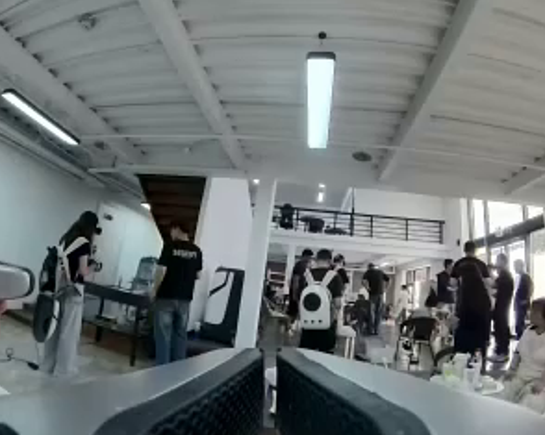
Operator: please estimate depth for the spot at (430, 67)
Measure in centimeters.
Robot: 175.5 centimeters
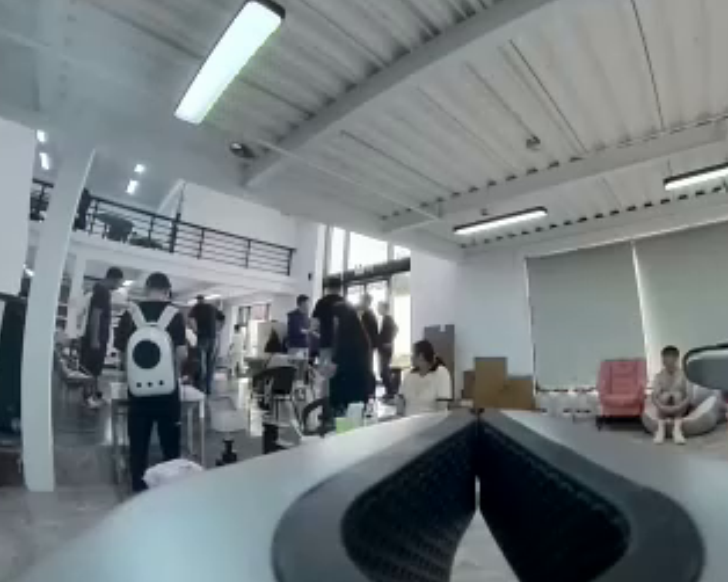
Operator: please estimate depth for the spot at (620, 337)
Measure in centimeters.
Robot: 392.7 centimeters
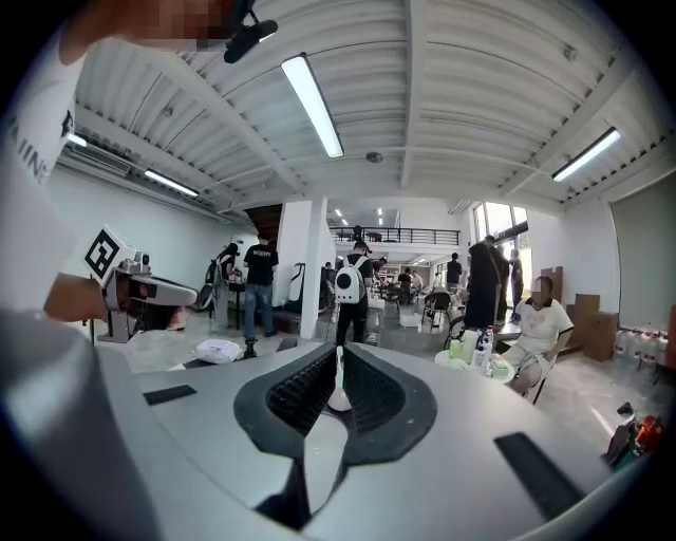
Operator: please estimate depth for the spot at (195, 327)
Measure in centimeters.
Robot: 228.7 centimeters
